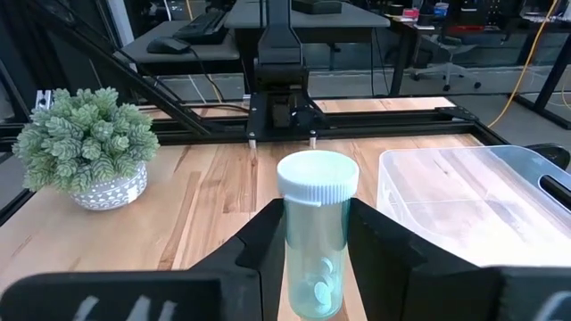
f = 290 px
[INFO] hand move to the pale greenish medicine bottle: left: 0.2 cm, up: 1.8 cm, back: 0.7 cm
